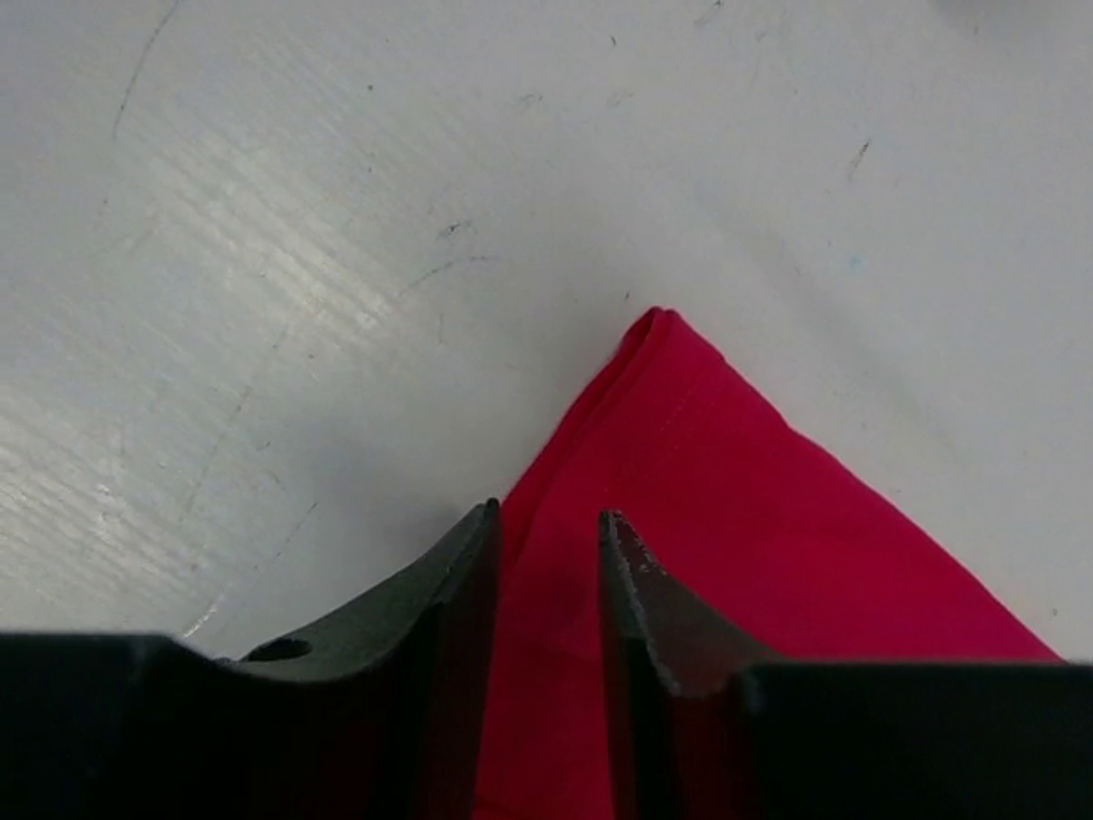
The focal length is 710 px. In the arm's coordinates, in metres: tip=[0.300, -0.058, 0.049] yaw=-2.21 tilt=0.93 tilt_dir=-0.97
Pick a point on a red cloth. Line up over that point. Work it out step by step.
Red cloth: pixel (753, 516)
Spot straight below the gripper: (497, 504)
Offset right in the image ≈ 0.076 m
Offset up in the image ≈ -0.006 m
Image right, in the arm's axes = (cos(yaw), sin(yaw)) = (cos(-2.21), sin(-2.21)) = (-0.597, -0.803)
Image up, in the arm's axes = (-sin(yaw), cos(yaw)) = (0.803, -0.597)
Move = offset right · image right + offset up · image up = 0.076 · (-0.597, -0.803) + (-0.006) · (0.803, -0.597) = (-0.050, -0.057) m
Goal = tip + move = (0.300, -0.058) + (-0.050, -0.057) = (0.250, -0.115) m
Length of the move = √((-0.050)² + (-0.057)²) = 0.076 m
Lined up to begin with (within 0.02 m)? 0.076 ≥ 0.02, so no
